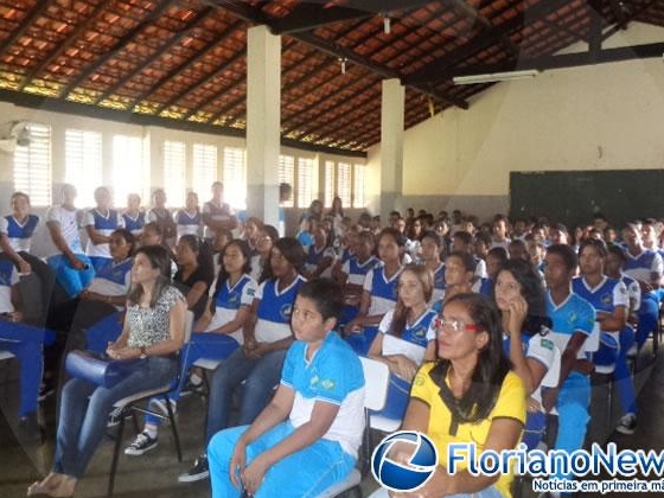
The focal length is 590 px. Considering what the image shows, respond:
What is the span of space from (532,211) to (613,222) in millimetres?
1563

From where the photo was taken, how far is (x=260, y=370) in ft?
9.07

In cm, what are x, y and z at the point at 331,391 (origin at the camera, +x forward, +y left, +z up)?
(186, 0, -45)

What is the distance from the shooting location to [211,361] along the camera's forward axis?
3.06 metres

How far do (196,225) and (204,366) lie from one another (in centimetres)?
375

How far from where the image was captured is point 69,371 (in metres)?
2.55

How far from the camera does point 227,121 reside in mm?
10510

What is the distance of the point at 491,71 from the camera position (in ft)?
30.1

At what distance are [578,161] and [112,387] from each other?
37.8ft

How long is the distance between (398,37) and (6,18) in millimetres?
5488

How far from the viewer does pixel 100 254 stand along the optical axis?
533cm

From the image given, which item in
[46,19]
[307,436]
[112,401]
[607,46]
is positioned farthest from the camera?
[607,46]

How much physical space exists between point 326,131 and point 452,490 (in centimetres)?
1143

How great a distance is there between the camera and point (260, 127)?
24.0 ft

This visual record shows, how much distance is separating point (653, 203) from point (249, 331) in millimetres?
10465

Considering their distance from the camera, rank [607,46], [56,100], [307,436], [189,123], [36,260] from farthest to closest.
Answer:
[607,46] > [189,123] > [56,100] > [36,260] > [307,436]

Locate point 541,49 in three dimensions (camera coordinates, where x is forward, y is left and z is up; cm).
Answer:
(1181, -418, 399)

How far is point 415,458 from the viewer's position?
154 cm

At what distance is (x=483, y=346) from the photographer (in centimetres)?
164

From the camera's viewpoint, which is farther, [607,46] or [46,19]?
[607,46]

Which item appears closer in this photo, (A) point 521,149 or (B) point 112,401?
(B) point 112,401

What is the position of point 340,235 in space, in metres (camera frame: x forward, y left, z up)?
(7.35, -0.11, 0.17)

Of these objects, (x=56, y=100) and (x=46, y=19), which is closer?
(x=46, y=19)
